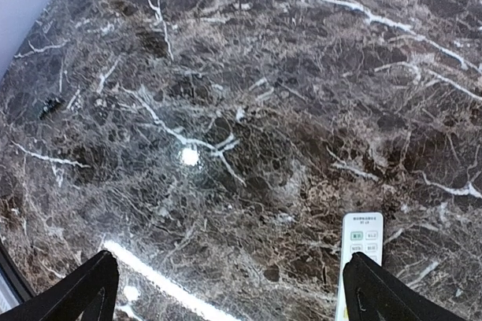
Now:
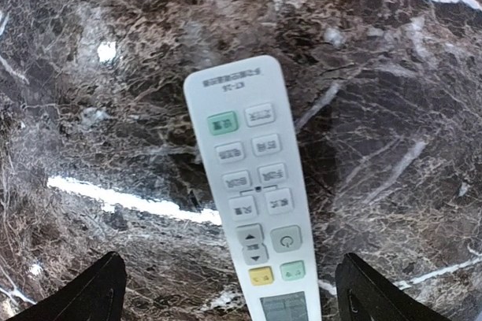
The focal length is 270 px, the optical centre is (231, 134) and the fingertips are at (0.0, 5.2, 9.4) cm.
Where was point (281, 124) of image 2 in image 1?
[378, 241]
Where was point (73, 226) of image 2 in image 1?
[237, 273]
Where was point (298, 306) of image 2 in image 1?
out of view
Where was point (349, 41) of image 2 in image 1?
[410, 211]
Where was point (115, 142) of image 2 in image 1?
[293, 234]
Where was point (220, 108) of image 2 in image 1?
[357, 229]
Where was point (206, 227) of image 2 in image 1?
[324, 287]
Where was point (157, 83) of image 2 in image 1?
[325, 212]
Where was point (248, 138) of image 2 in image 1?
[365, 243]
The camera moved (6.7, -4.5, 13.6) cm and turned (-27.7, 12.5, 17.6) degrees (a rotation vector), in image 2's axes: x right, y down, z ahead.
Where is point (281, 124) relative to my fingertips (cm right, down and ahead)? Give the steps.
Same point in image 1: (378, 241)
Lens distortion: too large to triangulate
Depth ≈ 9.3 cm
Right of the camera = (x - centre x) · depth / focal length = (281 - 231) · 9.3 / 270 = 1.7 cm
Down from the camera = (y - centre y) · depth / focal length = (124 - 134) · 9.3 / 270 = -0.3 cm
Offset = (right, down, depth) - fingertips = (1.7, -0.3, 9.3) - (0.0, 5.2, 9.4) = (1.7, -5.5, -0.1) cm
Would closing now pinch that exact spot? no
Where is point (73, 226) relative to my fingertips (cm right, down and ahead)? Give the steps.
Same point in image 1: (237, 273)
Lens distortion: too large to triangulate
Depth ≈ 13.7 cm
Right of the camera ≈ -9.5 cm
Down from the camera ≈ 5.5 cm
Offset = (right, down, depth) - fingertips = (-9.5, 5.5, 13.7) - (0.0, 5.2, 9.4) = (-9.5, 0.3, 4.3) cm
Would closing now pinch that exact spot? no
